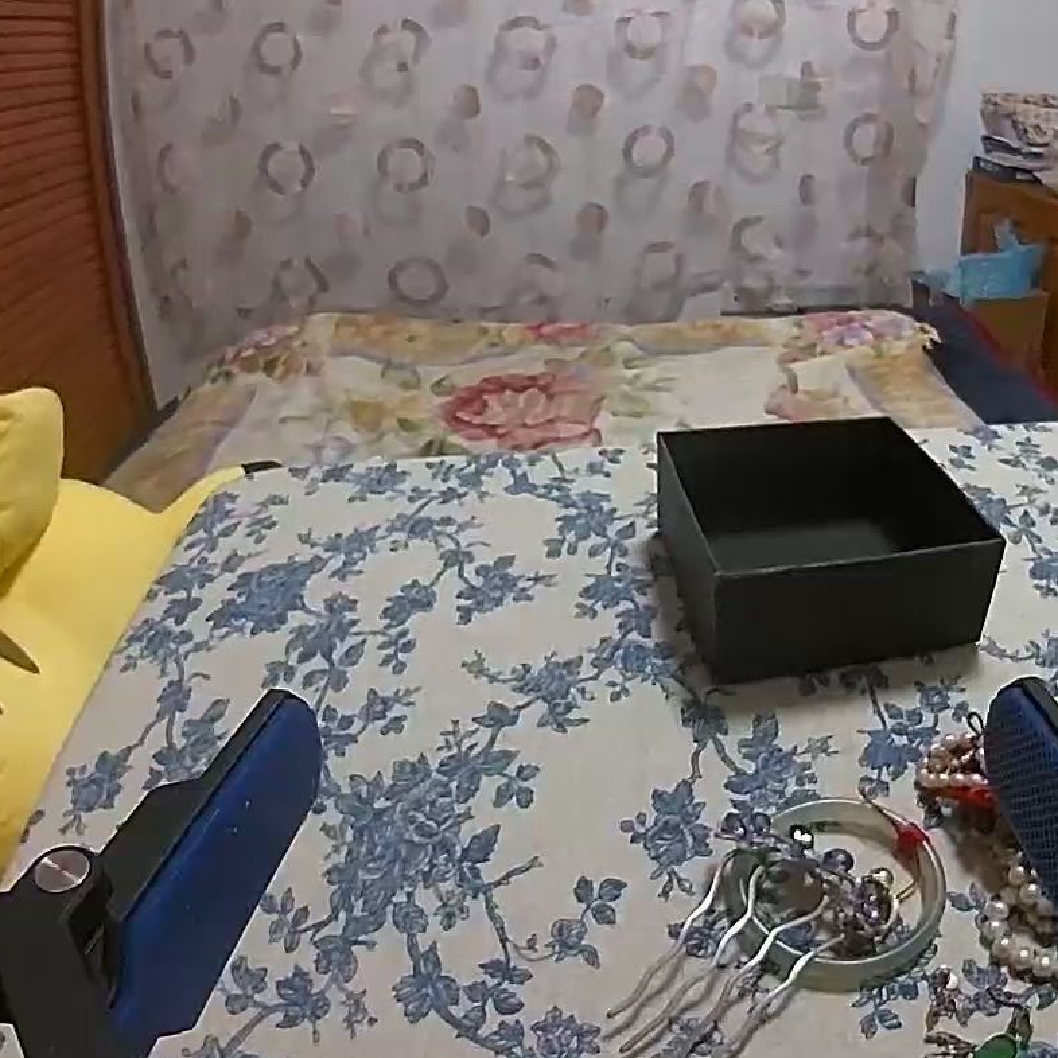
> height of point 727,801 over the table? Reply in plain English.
Point 727,801 is 0 millimetres above the table.
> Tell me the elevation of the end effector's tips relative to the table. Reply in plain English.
The tool tip's height over the table is 145 millimetres.
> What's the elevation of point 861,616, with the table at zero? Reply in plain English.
Relative to the table, the height of point 861,616 is 30 millimetres.
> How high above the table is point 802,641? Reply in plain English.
Point 802,641 is 21 millimetres above the table.
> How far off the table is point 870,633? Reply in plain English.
Point 870,633 is 19 millimetres above the table.
